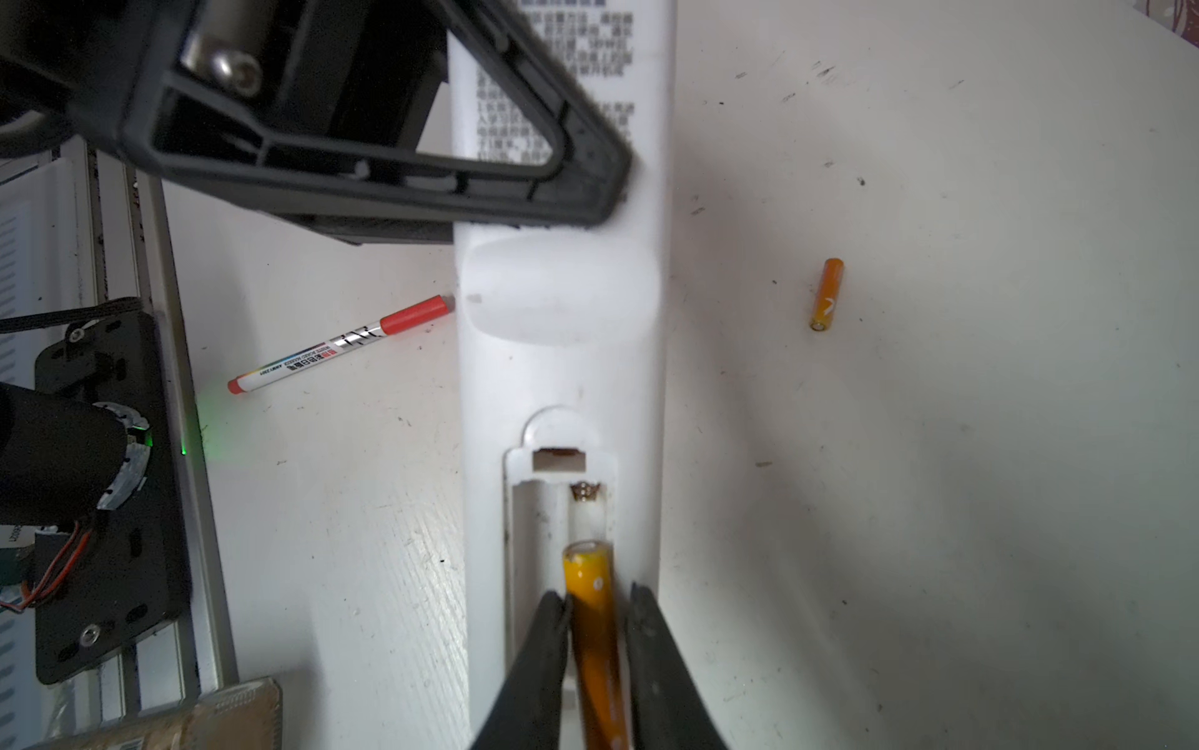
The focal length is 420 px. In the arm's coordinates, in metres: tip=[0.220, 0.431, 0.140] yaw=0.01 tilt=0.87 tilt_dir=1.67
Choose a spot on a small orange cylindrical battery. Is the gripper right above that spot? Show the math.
Small orange cylindrical battery: pixel (834, 267)
Going straight down, the gripper lands at: (593, 609)
Error right in the picture ≈ 0.133 m
Error up in the picture ≈ 0.158 m
Picture right, in the arm's axes = (cos(yaw), sin(yaw)) = (cos(0.01), sin(0.01)) = (1.000, 0.010)
Picture up, in the arm's axes = (-sin(yaw), cos(yaw)) = (-0.010, 1.000)
Move = error right × picture right + error up × picture up = 0.133 × (1.000, 0.010) + 0.158 × (-0.010, 1.000) = (0.131, 0.159) m
Goal = tip + move = (0.220, 0.431) + (0.131, 0.159) = (0.351, 0.590) m
Length of the move = √(0.131² + 0.159²) = 0.206 m
Lined up (within 0.02 m)? 0.206 ≥ 0.02, so no
